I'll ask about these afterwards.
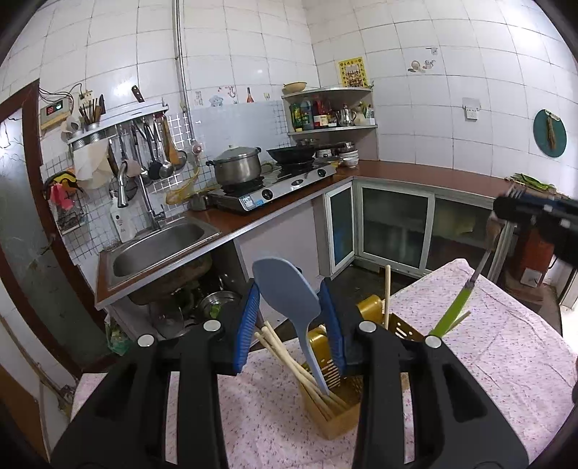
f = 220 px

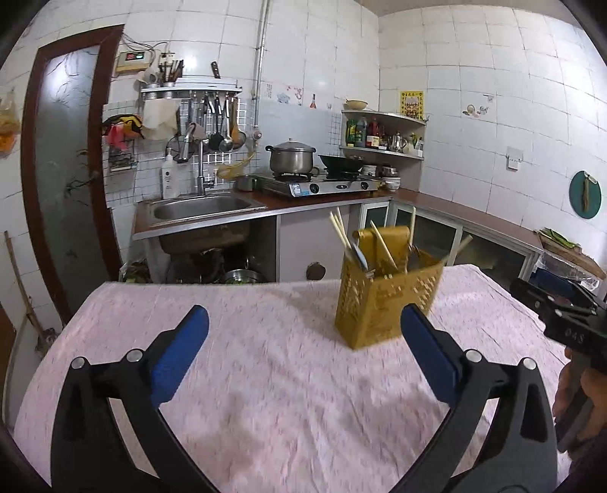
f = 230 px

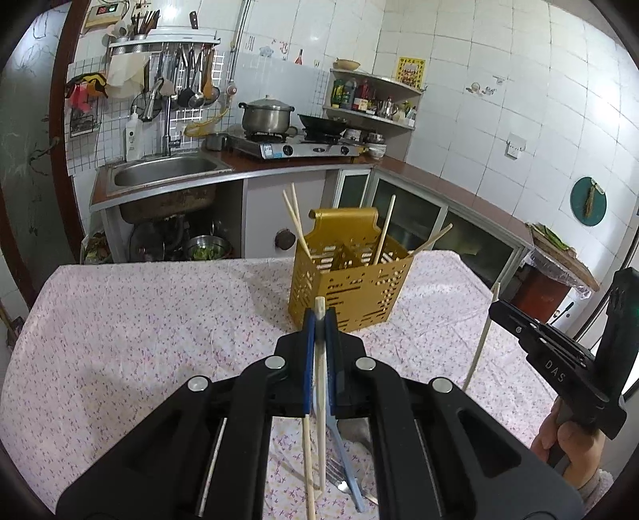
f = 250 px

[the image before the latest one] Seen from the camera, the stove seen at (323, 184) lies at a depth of 122.9 centimetres.
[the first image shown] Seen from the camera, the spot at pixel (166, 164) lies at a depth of 100.4 centimetres.
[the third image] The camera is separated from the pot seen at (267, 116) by 103.8 centimetres.
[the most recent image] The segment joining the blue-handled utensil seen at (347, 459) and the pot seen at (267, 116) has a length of 125.3 centimetres.
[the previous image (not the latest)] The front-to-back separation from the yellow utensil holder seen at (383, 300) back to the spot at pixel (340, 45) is 120.0 centimetres.
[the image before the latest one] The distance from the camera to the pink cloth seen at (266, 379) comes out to 26.9 centimetres.
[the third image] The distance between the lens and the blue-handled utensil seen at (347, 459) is 20.4 centimetres.
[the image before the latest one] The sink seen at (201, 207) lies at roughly 110.2 centimetres from the camera.
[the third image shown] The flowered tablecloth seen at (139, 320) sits 29.5 centimetres from the camera.
